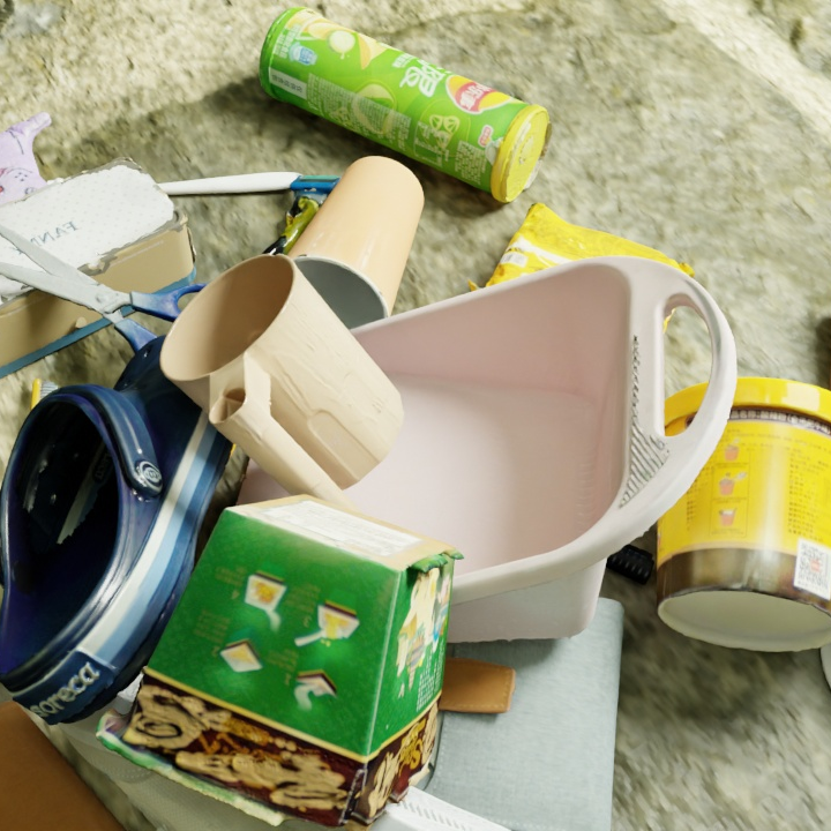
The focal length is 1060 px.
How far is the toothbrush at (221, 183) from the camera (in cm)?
75.7
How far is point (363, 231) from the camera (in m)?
0.66
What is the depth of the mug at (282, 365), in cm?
53.4
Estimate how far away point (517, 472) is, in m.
0.48
